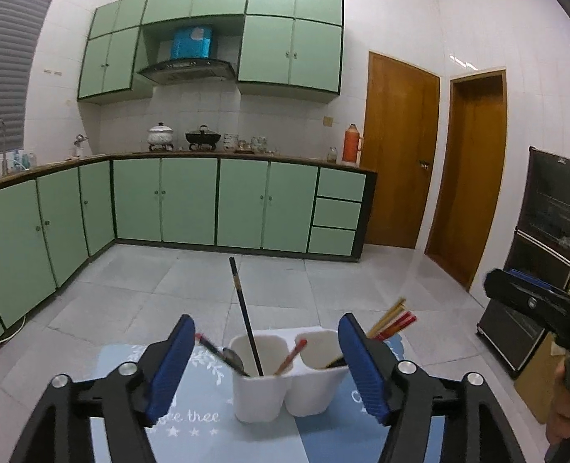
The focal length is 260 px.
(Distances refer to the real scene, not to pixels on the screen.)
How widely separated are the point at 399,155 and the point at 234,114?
167.8cm

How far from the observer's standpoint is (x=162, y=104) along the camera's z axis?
2.035 metres

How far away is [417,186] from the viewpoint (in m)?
2.481

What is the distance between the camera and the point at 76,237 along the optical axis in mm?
1291

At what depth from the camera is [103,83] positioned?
1.510 metres

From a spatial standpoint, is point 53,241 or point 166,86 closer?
point 53,241

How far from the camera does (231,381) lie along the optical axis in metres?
0.346

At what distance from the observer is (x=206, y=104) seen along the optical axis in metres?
2.084

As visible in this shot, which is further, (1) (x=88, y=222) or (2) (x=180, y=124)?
(2) (x=180, y=124)

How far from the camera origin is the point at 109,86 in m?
1.530

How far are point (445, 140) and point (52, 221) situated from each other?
11.233ft

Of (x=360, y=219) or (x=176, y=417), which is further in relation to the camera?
(x=360, y=219)

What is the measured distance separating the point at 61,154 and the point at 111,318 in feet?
5.251

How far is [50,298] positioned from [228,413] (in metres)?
1.554

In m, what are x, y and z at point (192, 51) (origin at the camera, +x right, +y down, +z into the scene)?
(-0.733, -1.544, 1.651)

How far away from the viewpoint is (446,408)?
0.063m

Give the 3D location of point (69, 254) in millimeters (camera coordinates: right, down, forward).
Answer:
(-1393, 124, 1205)

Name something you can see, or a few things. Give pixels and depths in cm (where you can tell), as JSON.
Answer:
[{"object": "white two-cup holder", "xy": [287, 378], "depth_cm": 24.7}, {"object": "black chopstick", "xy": [245, 321]}, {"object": "blue mat", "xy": [224, 457], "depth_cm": 21.9}, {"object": "spoon", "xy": [233, 358]}]
